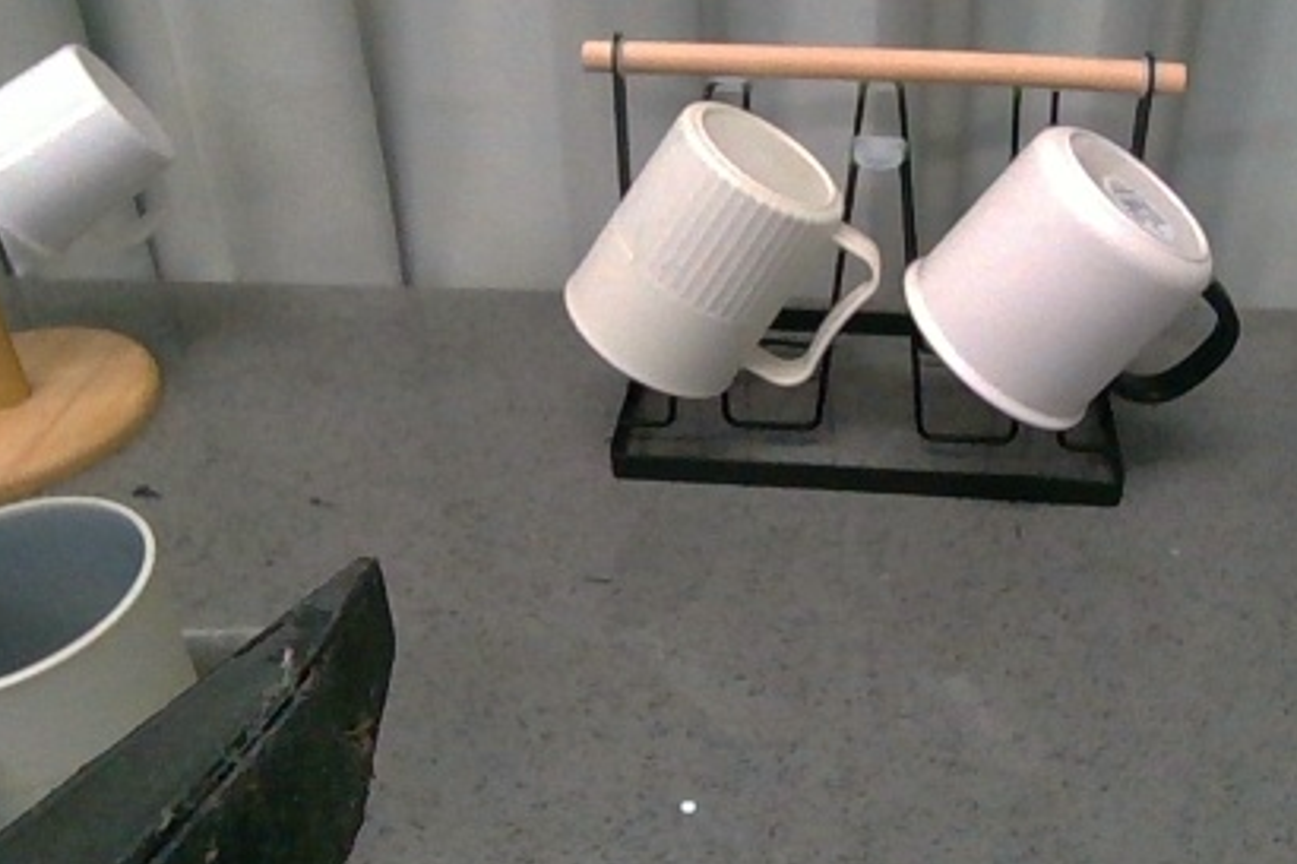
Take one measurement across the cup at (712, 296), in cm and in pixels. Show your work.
Actual size ≈ 11.9 cm
Edges: (652, 387), (809, 154)
Apparent size = √((809 - 652)² + (387 - 154)²) = 281 px
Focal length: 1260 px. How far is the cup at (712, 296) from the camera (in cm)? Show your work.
Depth = focal length × actual size / apparent size = 1260 × 11.9 / 281 = 53.4 cm
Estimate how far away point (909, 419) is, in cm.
59.7
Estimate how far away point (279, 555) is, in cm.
52.3
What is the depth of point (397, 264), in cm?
72.3
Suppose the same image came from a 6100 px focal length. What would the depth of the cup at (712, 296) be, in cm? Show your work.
Depth = focal length × actual size / apparent size = 6100 × 11.9 / 281 = 258.3 cm
